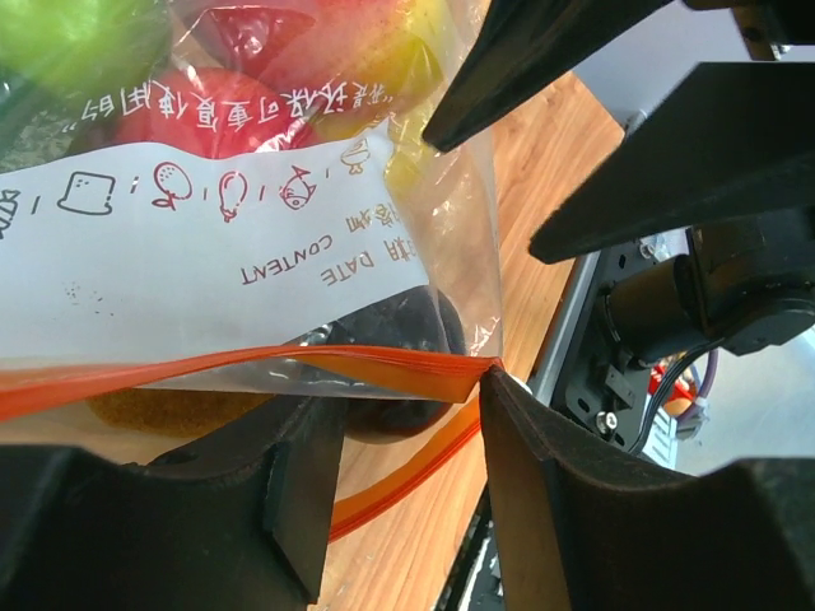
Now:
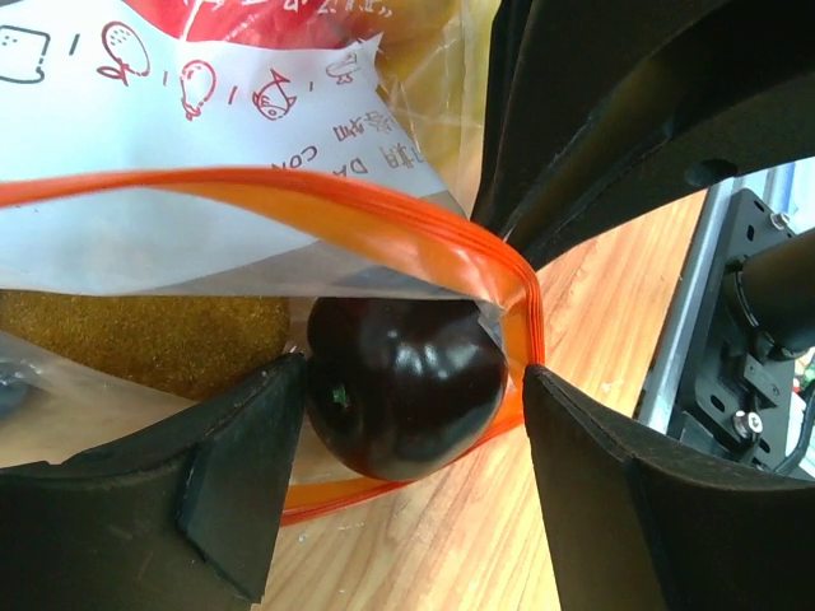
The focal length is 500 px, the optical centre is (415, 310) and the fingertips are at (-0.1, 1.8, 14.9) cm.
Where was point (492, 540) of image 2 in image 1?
[388, 519]
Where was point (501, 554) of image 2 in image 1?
[395, 532]
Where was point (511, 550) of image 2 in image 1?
[404, 528]
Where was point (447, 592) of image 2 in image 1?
[348, 563]
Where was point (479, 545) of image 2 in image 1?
[378, 523]
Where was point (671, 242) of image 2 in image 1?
[555, 268]
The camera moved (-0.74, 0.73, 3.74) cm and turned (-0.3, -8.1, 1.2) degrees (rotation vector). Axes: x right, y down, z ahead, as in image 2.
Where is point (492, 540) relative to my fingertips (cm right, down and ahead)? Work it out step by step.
Same point in image 1: (388, 519)
Lens distortion: small
With the camera's turn undone = (388, 519) rotated by (0.3, 8.1, -1.2) degrees = (463, 516)
Shift in x = 463 - 492 = -29 px
Pixels from centre = 463 - 415 = 48 px
Depth = (focal length * move right - pixels from centre * move ahead) / shift = (500 * (-0.74) - 48 * 3.74) / (-29) = (-370 - 179.52) / (-29) = -549.52 / (-29) = 18.9 cm
Right of the camera = (x - centre x) * depth / focal length = (492 - 415) * 18.9 / 500 = 2.9 cm
Down from the camera = (y - centre y) * depth / focal length = (540 - 310) * 18.9 / 500 = 8.7 cm
From the fingertips = (right, down, depth) - fingertips = (2.9, 8.7, 18.9) - (-0.1, 1.8, 14.9) = (3.0, 6.9, 4.0) cm
Between the fingers? no
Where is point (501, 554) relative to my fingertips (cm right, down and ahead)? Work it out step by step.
Same point in image 1: (395, 532)
Lens distortion: small
With the camera's turn undone = (395, 532) rotated by (0.3, 8.1, -1.2) degrees = (470, 530)
Shift in x = 470 - 501 = -31 px
Pixels from centre = 470 - 415 = 55 px
Depth = (focal length * move right - pixels from centre * move ahead) / shift = (500 * (-0.74) - 55 * 3.74) / (-31) = (-370 - 205.7) / (-31) = -575.7 / (-31) = 18.6 cm
Right of the camera = (x - centre x) * depth / focal length = (501 - 415) * 18.6 / 500 = 3.2 cm
Down from the camera = (y - centre y) * depth / focal length = (554 - 310) * 18.6 / 500 = 9.1 cm
From the fingertips = (right, down, depth) - fingertips = (3.2, 9.1, 18.6) - (-0.1, 1.8, 14.9) = (3.3, 7.3, 3.7) cm
Between the fingers? no
